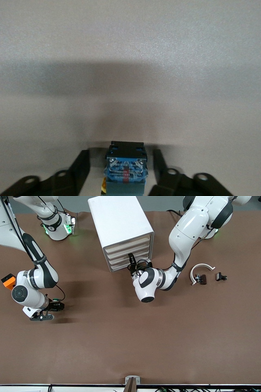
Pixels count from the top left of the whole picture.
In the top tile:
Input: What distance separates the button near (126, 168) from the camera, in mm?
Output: roughly 129 mm
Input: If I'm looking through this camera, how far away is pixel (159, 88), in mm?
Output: roughly 139 mm
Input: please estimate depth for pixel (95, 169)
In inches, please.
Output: roughly 6.2 in
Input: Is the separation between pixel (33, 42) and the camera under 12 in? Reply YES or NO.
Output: YES
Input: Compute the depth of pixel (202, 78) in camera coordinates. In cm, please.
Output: roughly 13.7 cm
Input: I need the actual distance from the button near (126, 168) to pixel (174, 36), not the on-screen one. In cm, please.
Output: roughly 11.6 cm
